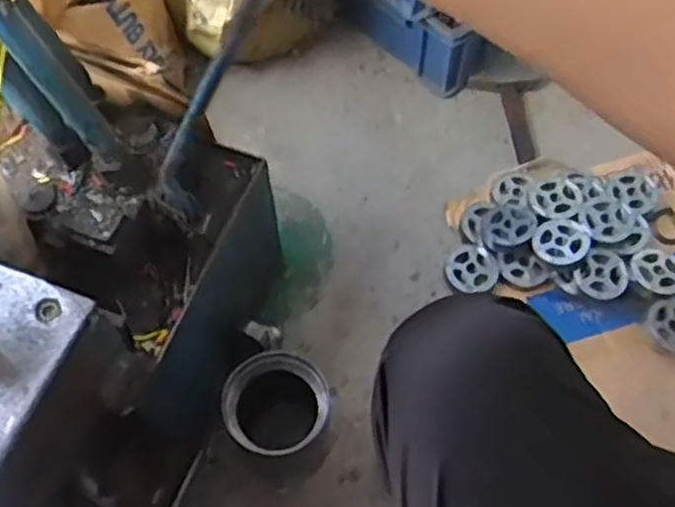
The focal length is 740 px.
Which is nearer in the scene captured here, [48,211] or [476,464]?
[476,464]

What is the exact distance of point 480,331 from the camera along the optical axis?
0.482 metres

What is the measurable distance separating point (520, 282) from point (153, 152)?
57.5cm

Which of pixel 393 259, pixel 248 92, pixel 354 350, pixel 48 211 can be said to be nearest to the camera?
pixel 48 211

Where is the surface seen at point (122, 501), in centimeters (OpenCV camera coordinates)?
(-26.0, 30.2, 90.5)

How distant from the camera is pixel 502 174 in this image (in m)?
1.171

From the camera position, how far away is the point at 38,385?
22.15 inches

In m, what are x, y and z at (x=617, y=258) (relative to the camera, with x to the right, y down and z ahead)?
(0.402, 0.008, 1.050)

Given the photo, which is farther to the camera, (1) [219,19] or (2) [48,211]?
(1) [219,19]

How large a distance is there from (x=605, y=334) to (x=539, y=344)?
0.630 meters

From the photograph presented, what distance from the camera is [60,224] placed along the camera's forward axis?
2.418ft

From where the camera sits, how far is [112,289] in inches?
31.04

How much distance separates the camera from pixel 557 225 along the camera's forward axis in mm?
1072

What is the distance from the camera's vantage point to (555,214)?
109.0cm

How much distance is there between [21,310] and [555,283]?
2.420 feet

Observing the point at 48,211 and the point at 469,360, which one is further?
the point at 48,211

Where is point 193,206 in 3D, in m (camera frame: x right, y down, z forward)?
(-0.147, -0.048, 0.775)

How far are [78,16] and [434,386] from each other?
859mm

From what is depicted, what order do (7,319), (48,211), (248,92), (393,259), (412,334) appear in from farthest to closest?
(248,92)
(393,259)
(48,211)
(7,319)
(412,334)

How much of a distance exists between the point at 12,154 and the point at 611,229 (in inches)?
31.16

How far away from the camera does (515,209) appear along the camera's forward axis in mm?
1095

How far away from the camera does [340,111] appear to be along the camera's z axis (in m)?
1.233

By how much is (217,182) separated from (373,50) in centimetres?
57.1
